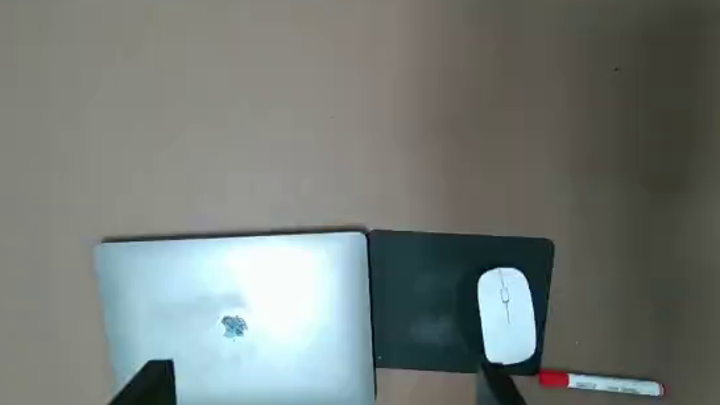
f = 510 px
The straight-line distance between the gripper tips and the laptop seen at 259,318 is four hundred thirty-eight millimetres.
